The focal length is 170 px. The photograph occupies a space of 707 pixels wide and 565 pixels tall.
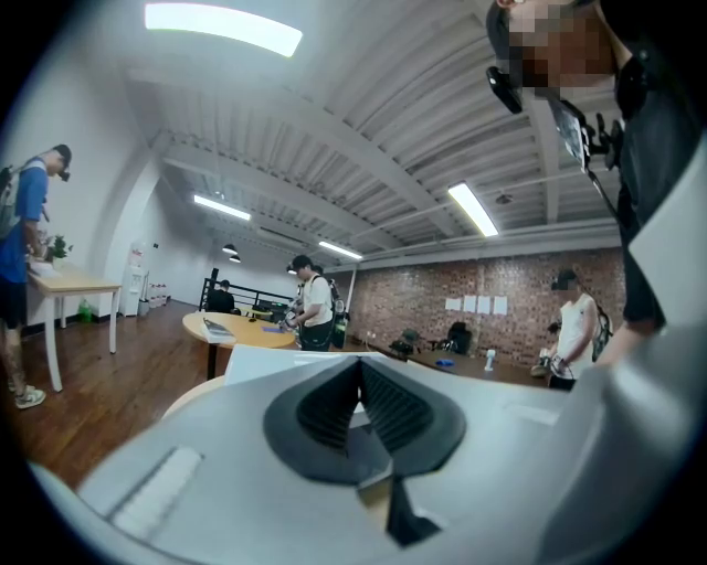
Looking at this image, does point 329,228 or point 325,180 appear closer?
point 325,180

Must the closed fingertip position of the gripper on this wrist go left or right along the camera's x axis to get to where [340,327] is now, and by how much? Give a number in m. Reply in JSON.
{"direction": "left", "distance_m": 0.164}

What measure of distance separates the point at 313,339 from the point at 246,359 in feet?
4.714

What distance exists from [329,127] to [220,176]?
1.922 m

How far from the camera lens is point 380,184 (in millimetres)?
2258

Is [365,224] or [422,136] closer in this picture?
[422,136]

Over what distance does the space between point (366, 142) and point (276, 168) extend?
1.498 m

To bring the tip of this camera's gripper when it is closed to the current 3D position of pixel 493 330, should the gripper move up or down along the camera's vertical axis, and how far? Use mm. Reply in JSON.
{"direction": "down", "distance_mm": 818}

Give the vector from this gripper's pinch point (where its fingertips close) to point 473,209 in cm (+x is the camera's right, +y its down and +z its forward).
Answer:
(124.8, -76.3, 135.7)

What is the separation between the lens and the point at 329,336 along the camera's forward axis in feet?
5.409

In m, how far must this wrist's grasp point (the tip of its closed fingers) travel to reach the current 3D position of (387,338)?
4.095

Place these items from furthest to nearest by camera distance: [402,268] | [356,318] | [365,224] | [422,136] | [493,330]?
1. [356,318]
2. [402,268]
3. [365,224]
4. [493,330]
5. [422,136]

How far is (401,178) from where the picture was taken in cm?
182.3

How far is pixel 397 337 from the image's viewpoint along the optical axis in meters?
3.636

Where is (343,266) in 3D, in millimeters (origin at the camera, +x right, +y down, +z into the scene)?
(-383, -329, 5603)

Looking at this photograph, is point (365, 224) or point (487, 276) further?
point (365, 224)

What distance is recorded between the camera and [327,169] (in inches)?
82.92

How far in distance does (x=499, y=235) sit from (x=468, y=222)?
2.058ft

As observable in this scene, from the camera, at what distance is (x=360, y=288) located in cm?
515.1

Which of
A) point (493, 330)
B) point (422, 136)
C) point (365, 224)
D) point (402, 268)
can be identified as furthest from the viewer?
point (402, 268)

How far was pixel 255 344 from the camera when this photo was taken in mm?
948

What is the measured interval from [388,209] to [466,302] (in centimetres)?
219.7

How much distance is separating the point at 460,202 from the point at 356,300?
417.2 centimetres

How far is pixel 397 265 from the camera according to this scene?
4.212 m

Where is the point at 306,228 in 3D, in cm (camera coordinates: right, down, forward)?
(-130.3, -129.2, 435.4)

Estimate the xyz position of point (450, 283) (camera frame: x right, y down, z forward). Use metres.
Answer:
(1.863, 0.136, 2.973)

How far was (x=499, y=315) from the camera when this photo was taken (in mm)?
2111
